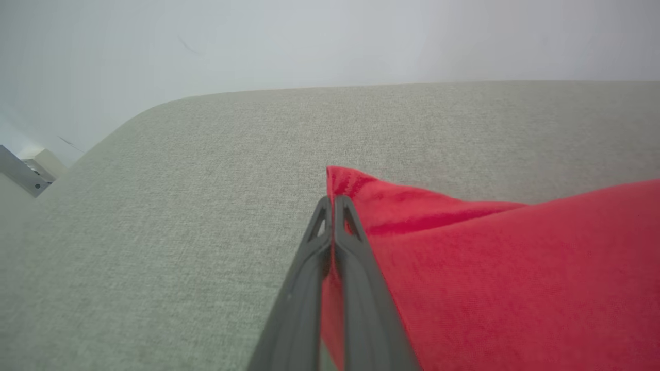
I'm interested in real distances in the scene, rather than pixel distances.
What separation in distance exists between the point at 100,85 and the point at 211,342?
2.086 feet

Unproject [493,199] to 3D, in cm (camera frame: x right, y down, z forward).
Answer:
(9.2, 0.2, 14.1)

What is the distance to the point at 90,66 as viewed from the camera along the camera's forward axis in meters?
0.46

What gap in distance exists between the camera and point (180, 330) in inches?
4.36

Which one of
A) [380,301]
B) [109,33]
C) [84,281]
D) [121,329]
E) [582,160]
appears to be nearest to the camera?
[380,301]

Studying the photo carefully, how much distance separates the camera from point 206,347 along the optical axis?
10.5 cm

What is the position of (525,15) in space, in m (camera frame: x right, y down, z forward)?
(0.292, -0.274, 0.361)

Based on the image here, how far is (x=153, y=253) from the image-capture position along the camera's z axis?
0.462ft

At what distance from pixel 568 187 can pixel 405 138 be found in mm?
103

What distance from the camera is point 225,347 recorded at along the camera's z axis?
10.4cm

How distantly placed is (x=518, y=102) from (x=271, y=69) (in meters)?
0.39

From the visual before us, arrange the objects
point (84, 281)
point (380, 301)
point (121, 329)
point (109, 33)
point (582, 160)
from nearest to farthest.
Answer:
point (380, 301), point (121, 329), point (84, 281), point (582, 160), point (109, 33)

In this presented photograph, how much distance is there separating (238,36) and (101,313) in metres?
0.44

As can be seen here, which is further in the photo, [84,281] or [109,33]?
[109,33]

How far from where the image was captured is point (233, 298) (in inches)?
4.63

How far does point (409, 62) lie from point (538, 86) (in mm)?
231

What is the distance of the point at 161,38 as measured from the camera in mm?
421

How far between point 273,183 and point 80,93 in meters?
0.63

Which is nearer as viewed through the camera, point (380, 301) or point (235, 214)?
point (380, 301)

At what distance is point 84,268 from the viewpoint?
0.14 meters

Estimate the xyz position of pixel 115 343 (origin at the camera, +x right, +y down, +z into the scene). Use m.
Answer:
(-0.100, 0.069, 0.110)

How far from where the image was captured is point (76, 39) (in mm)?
426

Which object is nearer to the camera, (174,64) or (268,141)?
(268,141)
